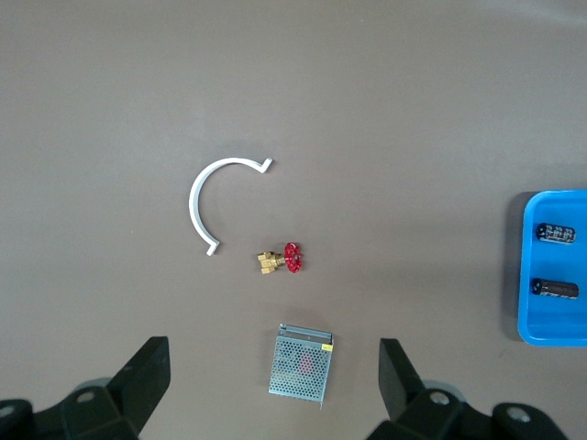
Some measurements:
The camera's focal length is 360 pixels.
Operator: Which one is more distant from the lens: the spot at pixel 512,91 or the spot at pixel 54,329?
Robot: The spot at pixel 54,329
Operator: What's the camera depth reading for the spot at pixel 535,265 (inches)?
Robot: 24.0 inches
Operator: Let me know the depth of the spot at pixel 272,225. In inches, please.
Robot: 25.0 inches
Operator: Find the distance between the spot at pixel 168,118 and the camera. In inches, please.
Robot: 24.5 inches
